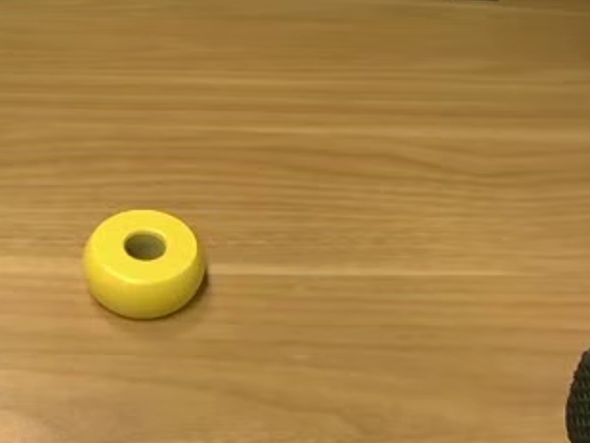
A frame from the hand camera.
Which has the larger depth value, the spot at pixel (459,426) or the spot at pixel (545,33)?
The spot at pixel (545,33)
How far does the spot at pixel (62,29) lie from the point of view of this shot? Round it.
Approx. 18 inches
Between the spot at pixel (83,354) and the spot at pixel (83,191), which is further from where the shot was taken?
The spot at pixel (83,191)
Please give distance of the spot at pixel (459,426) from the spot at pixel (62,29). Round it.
Approx. 13 inches
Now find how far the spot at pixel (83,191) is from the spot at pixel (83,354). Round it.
Approx. 4 inches
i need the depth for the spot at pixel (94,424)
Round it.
Approx. 10 inches
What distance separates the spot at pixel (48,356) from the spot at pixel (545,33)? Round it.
Approx. 17 inches
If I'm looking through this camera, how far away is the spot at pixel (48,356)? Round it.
Approx. 11 inches
